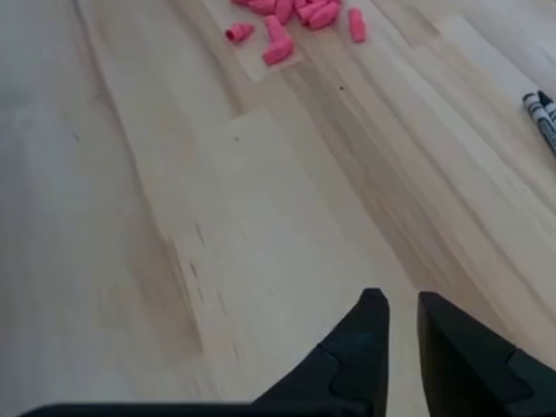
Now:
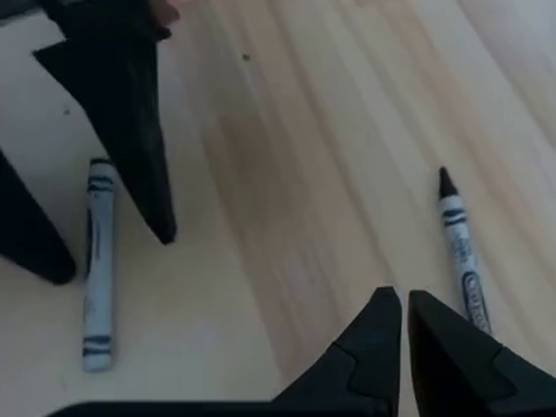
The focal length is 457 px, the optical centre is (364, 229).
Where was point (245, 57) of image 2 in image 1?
[341, 88]
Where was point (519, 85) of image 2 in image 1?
[531, 75]
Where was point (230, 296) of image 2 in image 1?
[361, 227]
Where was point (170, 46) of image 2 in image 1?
[293, 91]
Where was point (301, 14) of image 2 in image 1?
[373, 57]
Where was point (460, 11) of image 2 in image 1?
[480, 36]
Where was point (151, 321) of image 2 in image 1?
[314, 248]
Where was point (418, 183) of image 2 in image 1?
[472, 145]
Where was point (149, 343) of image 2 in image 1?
[315, 261]
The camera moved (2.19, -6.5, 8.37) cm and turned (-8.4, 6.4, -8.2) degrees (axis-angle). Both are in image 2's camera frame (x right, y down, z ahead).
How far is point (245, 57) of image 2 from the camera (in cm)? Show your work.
Match in image 1: (341, 88)
Lens distortion: small
Without the rotation = (341, 88) rotated by (8.4, -6.4, 8.2) degrees = (313, 3)
Disparity in x = 313 - 245 = 68 px
Pixels from centre = 313 - 364 = -51 px
Depth = (focal length · move right - pixels from centre · move ahead) / disparity = (457 · 2.19 - (-51) · 8.37) / 68 = (1000.83 - (-426.87)) / 68 = 1427.7 / 68 = 21.0 cm
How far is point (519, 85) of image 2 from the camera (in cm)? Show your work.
Match in image 1: (531, 75)
Lens distortion: small
Without the rotation = (531, 75) rotated by (8.4, -6.4, 8.2) degrees = (508, 27)
Disparity in y = 27 - 85 = -58 px
Pixels from centre = 27 - 229 = -202 px
Depth = (focal length · move down - pixels from centre · move ahead) / disparity = (457 · (-6.5) - (-202) · 8.37) / (-58) = (-2970.5 - (-1690.74)) / (-58) = -1279.76 / (-58) = 22.1 cm
